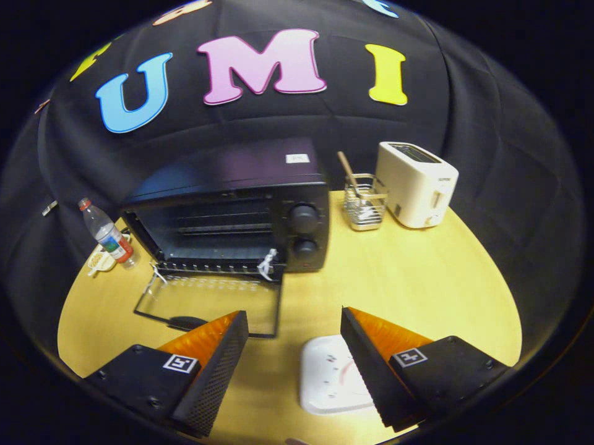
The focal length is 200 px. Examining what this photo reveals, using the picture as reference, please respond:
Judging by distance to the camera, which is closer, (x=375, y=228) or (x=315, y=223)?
(x=315, y=223)

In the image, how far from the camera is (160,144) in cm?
53.1

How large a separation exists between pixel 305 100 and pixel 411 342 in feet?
2.255

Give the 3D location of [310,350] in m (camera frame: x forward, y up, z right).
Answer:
(0.228, -0.211, 0.020)

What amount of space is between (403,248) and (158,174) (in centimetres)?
55.5

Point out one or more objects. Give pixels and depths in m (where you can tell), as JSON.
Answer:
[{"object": "white square plate", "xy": [328, 374]}, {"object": "yellow worktop", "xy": [417, 278], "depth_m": 0.317}, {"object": "black toaster oven", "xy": [229, 210]}]

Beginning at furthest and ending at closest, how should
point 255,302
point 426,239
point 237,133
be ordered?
point 237,133 → point 426,239 → point 255,302

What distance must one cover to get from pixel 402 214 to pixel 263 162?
333 millimetres

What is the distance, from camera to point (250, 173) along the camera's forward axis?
0.905 ft

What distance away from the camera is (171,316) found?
283mm

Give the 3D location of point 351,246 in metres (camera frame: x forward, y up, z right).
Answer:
(0.402, -0.056, 0.113)

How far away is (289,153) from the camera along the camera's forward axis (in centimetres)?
33.5

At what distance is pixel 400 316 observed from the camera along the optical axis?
0.264 m

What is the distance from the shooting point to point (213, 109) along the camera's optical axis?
49.8cm

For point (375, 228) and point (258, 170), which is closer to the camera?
point (258, 170)

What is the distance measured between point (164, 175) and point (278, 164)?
236 millimetres

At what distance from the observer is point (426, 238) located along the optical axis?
39.6cm

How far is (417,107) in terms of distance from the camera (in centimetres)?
52.7
